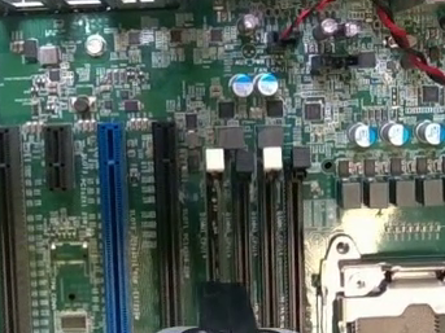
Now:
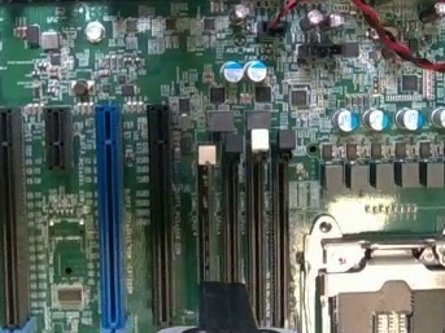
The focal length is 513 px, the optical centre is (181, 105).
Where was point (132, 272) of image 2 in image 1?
[139, 298]
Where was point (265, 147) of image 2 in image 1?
[278, 165]
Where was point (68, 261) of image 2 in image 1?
[71, 286]
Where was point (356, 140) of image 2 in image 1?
[374, 155]
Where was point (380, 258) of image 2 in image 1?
[402, 281]
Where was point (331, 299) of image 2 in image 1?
[350, 325]
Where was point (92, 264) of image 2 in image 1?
[97, 290]
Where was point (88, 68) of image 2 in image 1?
[89, 83]
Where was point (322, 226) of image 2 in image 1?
[339, 246]
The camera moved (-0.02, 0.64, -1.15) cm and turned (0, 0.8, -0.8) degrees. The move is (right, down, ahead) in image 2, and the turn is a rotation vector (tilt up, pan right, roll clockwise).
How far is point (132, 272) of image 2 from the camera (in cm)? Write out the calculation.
In image 1: (139, 298)
Lens distortion: small
Without the rotation = (139, 298) rotated by (0, -0.8, 0.8) degrees = (129, 298)
Disparity in y = 298 - 272 = 26 px
Pixels from centre = 298 - 105 = 193 px
Depth = (focal length × move down - pixels from centre × move ahead) / disparity = (513 × 0.64 - 193 × (-1.15)) / 26 = (328.32 - (-221.95)) / 26 = 550.27 / 26 = 21.2 cm
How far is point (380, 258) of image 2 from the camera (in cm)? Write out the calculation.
In image 1: (402, 281)
Lens distortion: small
Without the rotation = (402, 281) rotated by (0, -0.8, 0.8) degrees = (391, 283)
Disparity in y = 283 - 258 = 25 px
Pixels from centre = 283 - 105 = 178 px
Depth = (focal length × move down - pixels from centre × move ahead) / disparity = (513 × 0.64 - 178 × (-1.15)) / 25 = (328.32 - (-204.7)) / 25 = 533.02 / 25 = 21.3 cm
